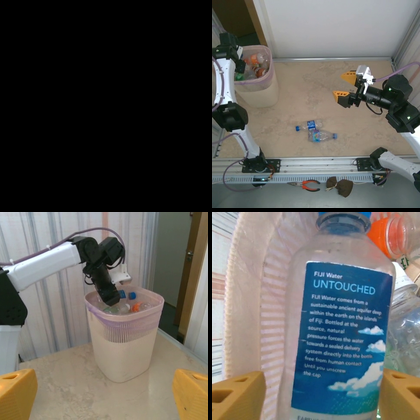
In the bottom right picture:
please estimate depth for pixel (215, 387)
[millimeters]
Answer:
72
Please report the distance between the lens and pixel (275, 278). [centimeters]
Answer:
11
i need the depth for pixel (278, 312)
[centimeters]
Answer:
12
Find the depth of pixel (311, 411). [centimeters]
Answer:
7
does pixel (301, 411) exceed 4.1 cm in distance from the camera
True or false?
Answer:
true
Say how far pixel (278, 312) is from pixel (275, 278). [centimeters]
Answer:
2
